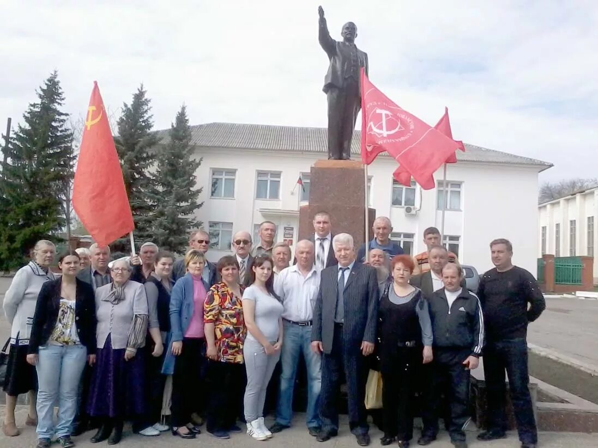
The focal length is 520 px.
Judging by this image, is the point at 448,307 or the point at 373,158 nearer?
the point at 448,307

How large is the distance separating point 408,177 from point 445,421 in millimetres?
3104

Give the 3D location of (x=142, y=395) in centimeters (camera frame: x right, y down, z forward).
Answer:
(-129, 141, 430)

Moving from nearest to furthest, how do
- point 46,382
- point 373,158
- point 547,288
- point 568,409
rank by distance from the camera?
1. point 46,382
2. point 568,409
3. point 373,158
4. point 547,288

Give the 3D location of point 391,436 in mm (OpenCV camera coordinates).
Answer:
(762, 1754, 4301)

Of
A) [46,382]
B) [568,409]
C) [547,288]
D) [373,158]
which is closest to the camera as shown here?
[46,382]

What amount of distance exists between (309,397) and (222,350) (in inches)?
35.5

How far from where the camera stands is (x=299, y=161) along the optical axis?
26.0 meters

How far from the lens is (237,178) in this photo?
2602 cm

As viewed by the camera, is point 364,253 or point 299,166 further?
point 299,166

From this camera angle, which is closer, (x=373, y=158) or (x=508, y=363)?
(x=508, y=363)

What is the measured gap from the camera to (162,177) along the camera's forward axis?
23.5 meters

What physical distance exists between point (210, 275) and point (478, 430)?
2.80 metres

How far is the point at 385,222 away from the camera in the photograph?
5.44 m

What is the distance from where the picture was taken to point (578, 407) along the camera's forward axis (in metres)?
4.89

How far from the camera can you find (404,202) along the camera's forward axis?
25828 millimetres

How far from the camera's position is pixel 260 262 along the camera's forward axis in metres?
4.41

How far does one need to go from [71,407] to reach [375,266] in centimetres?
279

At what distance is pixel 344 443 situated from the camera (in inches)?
169

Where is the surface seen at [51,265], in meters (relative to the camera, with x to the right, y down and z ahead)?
(-2.15, 0.36, 4.54)

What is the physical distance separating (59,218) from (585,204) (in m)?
31.9

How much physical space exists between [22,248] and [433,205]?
19.3 m

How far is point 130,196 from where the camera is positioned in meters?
23.4
